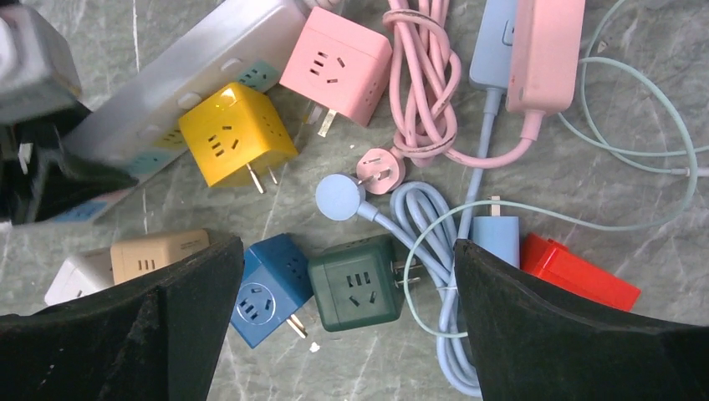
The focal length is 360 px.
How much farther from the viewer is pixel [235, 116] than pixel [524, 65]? 2.3 inches
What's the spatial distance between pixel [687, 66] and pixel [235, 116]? 12.8 inches
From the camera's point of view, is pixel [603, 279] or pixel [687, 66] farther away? pixel [687, 66]
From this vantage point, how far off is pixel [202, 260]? 4.4 inches
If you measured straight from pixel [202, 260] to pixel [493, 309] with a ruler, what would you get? 3.5 inches
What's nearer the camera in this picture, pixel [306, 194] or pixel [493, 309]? pixel [493, 309]
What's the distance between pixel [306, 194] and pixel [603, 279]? 8.9 inches
